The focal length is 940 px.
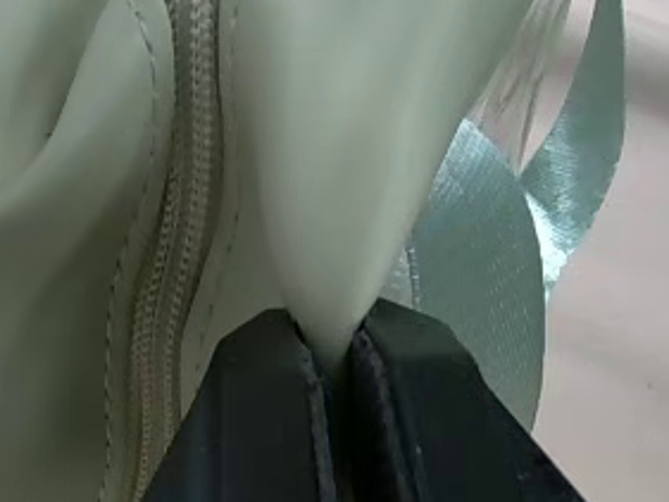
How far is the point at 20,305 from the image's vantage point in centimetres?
10.7

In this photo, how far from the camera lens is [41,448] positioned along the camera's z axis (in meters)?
0.114

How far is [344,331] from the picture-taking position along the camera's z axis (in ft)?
0.279

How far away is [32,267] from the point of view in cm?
10.5

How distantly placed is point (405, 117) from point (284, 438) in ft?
0.138

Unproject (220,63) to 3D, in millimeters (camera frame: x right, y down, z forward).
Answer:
(-12, -20, 102)

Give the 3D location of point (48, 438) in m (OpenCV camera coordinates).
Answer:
(-0.035, 0.023, 0.114)

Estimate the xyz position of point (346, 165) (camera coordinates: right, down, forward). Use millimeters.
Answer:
(1, -8, 93)

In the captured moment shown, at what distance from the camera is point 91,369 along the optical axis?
0.373ft

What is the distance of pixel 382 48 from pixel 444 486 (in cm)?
5.2

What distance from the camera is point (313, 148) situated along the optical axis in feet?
0.305

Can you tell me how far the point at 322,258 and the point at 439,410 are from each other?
22mm

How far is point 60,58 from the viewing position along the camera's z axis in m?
0.109

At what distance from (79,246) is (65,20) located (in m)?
0.027

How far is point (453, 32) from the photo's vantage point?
0.349ft

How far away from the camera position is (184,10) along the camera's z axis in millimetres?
103

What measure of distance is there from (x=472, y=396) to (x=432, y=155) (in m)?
0.033

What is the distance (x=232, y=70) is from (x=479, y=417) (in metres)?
0.048
